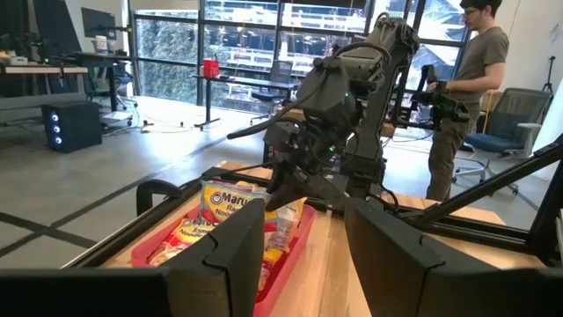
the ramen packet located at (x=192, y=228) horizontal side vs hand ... Left
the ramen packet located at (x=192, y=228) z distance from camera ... 40 cm
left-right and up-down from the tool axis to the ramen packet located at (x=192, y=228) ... Left 14 cm / down 17 cm
